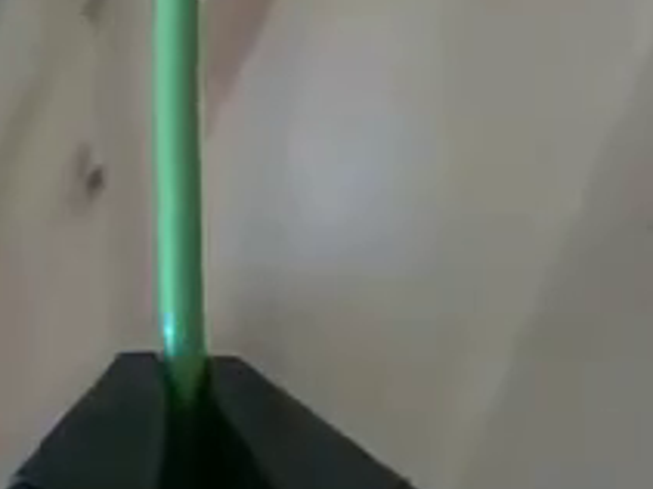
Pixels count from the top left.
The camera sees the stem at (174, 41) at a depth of 114 millimetres.
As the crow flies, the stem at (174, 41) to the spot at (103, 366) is 38 millimetres.
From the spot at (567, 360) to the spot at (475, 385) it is 12 millimetres.
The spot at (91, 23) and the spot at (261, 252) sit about 32 millimetres from each other.
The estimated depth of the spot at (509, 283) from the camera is 123 millimetres.
